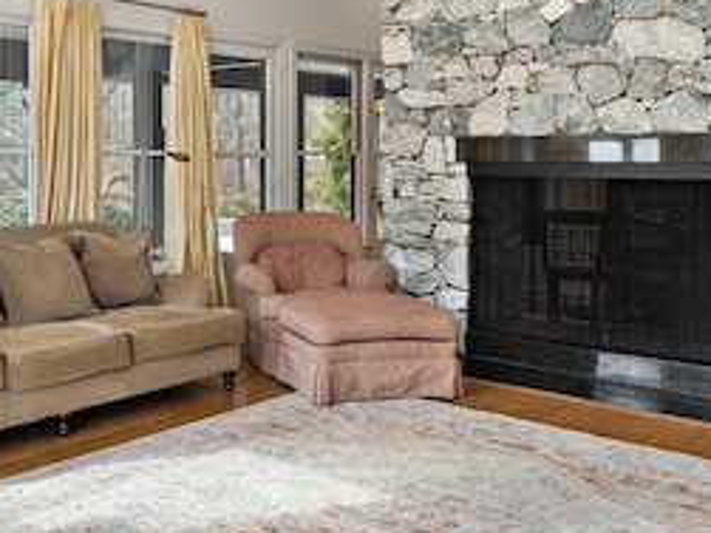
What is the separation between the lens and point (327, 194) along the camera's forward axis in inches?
299

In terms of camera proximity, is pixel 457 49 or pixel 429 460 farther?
pixel 457 49

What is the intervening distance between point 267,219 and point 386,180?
3.36ft

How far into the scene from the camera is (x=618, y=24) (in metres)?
5.42

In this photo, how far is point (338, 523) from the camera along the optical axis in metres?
3.21

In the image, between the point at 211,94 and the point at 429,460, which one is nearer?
the point at 429,460

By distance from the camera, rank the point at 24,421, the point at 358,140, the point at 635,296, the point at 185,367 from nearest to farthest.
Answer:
1. the point at 24,421
2. the point at 185,367
3. the point at 635,296
4. the point at 358,140

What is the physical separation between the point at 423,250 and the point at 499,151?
852 millimetres

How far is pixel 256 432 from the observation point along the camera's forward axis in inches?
166

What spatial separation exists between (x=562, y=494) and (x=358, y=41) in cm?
486

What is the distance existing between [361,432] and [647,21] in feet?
9.15

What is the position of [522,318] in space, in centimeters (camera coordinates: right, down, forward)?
(99, 31, 601)

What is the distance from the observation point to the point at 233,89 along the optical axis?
674cm

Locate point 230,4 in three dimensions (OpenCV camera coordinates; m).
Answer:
(-0.89, -1.86, 6.45)

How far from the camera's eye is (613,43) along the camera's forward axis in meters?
5.45

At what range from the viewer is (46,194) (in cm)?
519

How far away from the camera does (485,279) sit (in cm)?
611

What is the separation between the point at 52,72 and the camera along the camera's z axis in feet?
17.0

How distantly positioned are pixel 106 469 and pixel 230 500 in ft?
1.95

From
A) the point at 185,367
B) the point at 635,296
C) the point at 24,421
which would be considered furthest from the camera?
the point at 635,296

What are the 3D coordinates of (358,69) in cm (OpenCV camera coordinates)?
(0, -165, 778)

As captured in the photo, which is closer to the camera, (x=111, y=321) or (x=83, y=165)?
(x=111, y=321)

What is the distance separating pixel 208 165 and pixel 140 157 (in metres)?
0.48
